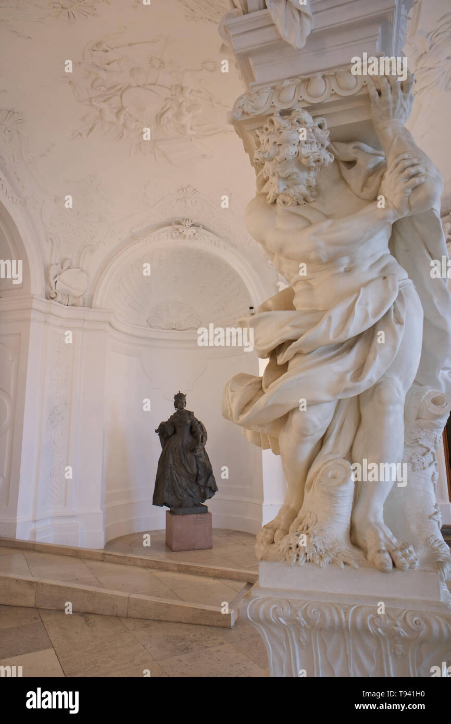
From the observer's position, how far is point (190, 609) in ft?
10.3

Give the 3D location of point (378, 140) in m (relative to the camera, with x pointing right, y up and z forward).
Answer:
(0.69, 1.00, 2.05)

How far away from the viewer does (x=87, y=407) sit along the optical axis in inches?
253

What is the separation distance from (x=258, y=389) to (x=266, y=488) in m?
4.66

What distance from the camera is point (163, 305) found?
25.9 feet

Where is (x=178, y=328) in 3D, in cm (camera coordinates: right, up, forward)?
(-83, 58, 799)

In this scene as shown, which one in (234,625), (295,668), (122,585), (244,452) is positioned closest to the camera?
(295,668)

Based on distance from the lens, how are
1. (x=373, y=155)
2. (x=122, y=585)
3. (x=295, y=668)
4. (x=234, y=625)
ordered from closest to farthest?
(x=295, y=668)
(x=373, y=155)
(x=234, y=625)
(x=122, y=585)

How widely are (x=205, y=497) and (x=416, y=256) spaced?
4.58 meters

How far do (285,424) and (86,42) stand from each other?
482 cm

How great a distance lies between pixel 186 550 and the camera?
5.45m

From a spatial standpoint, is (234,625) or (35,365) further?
(35,365)

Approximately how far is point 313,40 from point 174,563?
4147mm

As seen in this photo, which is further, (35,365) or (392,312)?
(35,365)

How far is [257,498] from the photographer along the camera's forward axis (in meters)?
6.80

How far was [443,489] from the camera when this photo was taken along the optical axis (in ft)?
19.4

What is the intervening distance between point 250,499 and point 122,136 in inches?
211

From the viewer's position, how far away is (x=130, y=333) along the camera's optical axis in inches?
294

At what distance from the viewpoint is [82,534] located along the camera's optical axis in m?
6.06

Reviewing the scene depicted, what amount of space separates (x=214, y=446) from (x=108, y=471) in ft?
5.78

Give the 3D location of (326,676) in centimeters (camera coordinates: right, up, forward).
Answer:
(34, -105, 152)

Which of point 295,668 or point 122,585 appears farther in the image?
point 122,585

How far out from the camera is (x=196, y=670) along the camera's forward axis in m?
2.37
